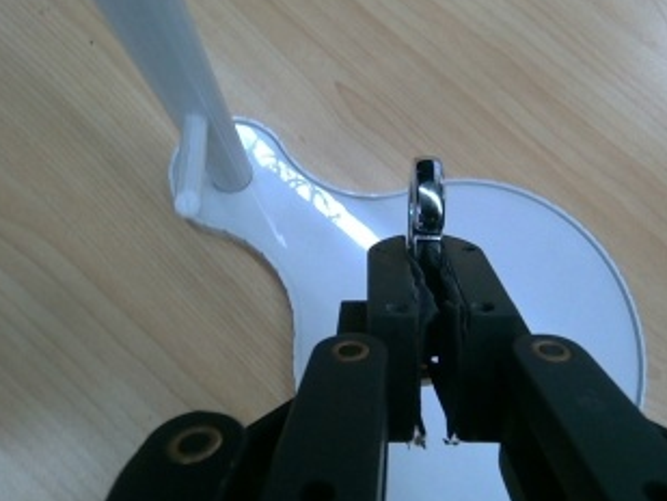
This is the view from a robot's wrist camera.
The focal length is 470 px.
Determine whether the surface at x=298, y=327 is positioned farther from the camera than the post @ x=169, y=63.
yes
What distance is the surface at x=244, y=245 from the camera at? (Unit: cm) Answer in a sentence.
Measured from the camera, the surface at x=244, y=245 is 24.0 cm away.
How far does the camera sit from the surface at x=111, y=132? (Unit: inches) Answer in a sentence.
The surface at x=111, y=132 lies at roughly 10.0 in from the camera.
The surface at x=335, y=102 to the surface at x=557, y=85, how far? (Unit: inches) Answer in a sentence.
The segment joining the surface at x=335, y=102 and the surface at x=557, y=85 has a length of 5.1 in.
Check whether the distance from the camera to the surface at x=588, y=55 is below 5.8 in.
no
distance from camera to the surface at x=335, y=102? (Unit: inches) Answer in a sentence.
The range from the camera to the surface at x=335, y=102 is 10.1 in.
